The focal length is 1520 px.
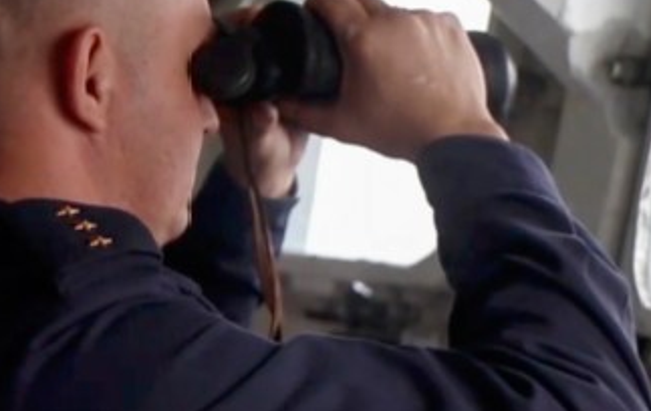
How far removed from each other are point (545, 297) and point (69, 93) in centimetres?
31

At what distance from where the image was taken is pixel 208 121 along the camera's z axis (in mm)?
1044

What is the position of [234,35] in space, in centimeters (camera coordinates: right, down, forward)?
(-6, -11, 100)

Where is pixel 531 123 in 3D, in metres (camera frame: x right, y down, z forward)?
(0.29, -0.12, 2.19)

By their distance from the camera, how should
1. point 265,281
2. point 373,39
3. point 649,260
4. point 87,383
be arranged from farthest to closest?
point 649,260 > point 265,281 > point 373,39 > point 87,383

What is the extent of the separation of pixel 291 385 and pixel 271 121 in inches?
16.2

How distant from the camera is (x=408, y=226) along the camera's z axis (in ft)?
9.26

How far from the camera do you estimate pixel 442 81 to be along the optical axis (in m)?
1.02

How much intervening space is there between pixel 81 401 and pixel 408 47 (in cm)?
34

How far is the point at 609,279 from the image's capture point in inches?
37.8

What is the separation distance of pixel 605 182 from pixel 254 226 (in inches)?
28.1

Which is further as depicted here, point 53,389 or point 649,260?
point 649,260

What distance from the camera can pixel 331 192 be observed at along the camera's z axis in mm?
3123

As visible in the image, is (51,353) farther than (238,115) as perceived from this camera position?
No

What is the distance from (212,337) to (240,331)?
0.08ft

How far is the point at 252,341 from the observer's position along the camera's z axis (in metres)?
0.87

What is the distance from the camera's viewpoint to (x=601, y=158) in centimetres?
189

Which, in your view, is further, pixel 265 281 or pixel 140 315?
pixel 265 281

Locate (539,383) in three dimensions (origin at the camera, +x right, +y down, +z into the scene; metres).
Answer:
(0.12, 0.10, 0.88)

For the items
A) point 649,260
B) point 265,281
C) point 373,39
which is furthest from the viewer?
point 649,260

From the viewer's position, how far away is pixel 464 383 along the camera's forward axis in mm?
876

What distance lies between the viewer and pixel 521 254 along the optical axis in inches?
36.8

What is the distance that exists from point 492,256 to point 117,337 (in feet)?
0.79
